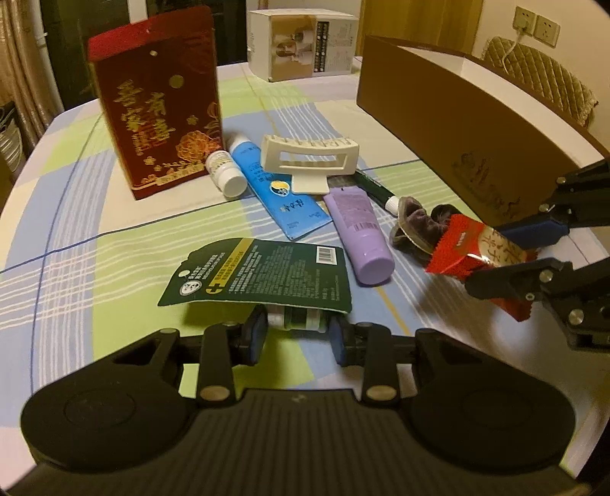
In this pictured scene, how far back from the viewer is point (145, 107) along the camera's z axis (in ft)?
0.65

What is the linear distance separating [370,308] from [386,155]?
20.7cm

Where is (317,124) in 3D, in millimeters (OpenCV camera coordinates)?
(26, -161, 363)

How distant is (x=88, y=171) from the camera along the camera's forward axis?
29.2cm

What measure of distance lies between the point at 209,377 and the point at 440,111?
32.2 cm

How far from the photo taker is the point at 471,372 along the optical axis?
0.201 ft

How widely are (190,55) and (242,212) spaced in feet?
0.49

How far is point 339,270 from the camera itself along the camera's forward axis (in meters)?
0.18

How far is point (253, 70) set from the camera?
19.48 inches

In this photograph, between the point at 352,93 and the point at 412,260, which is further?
the point at 352,93

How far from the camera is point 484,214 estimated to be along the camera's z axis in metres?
0.25

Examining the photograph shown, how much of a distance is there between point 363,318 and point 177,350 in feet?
0.44

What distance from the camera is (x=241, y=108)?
386 mm

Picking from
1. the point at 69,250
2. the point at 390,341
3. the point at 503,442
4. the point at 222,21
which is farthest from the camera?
the point at 222,21

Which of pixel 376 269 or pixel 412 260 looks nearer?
pixel 376 269

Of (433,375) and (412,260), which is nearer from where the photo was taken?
(433,375)

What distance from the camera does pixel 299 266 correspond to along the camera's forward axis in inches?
6.94

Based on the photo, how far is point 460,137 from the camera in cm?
25.0

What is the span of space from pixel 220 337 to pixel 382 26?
0.83 meters

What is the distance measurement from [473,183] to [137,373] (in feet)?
1.03

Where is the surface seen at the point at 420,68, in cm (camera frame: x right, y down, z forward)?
(14.0, -20.2, 26.1)

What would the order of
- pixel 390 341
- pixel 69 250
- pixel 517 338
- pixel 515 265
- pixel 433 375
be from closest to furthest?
pixel 433 375 < pixel 390 341 < pixel 515 265 < pixel 517 338 < pixel 69 250

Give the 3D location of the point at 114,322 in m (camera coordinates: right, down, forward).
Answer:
(-0.138, 0.060, 0.175)
